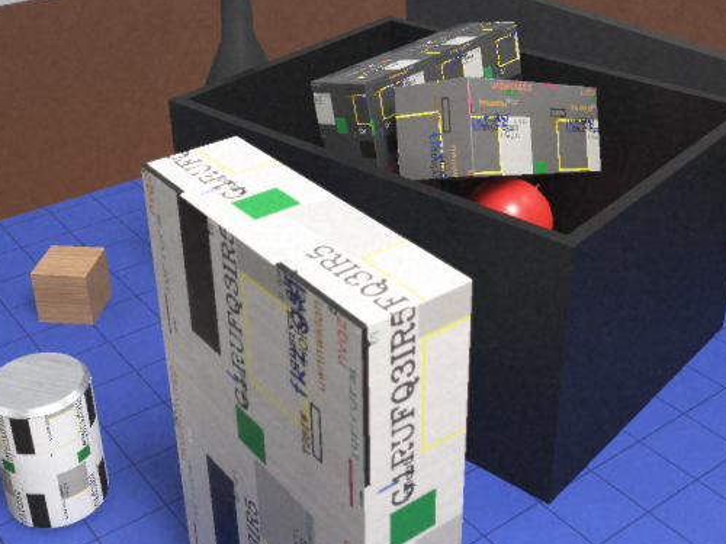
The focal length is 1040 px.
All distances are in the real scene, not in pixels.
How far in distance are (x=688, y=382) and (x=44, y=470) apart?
53.2cm

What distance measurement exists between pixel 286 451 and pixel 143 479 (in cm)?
32.0

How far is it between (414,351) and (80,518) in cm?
41.5

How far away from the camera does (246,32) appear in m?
0.963

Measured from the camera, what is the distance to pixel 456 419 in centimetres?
48.8

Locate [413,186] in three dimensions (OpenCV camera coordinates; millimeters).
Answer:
(36, -61, 739)

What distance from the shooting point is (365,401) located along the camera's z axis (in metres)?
0.441

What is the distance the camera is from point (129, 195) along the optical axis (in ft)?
3.992

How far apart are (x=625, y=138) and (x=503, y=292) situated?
0.296 meters

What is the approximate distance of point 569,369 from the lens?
28.46 inches

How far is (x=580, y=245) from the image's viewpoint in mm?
669

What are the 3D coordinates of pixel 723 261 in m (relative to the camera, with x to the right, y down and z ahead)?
(0.314, -0.009, 0.908)

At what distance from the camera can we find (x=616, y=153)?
3.127ft

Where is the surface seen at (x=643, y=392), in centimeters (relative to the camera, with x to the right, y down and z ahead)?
(23.0, 9.8, 85.8)

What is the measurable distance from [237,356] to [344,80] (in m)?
0.350

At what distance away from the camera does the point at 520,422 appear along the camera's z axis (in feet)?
2.498

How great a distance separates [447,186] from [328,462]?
1.462 ft

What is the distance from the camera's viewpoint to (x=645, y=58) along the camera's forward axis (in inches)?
43.71
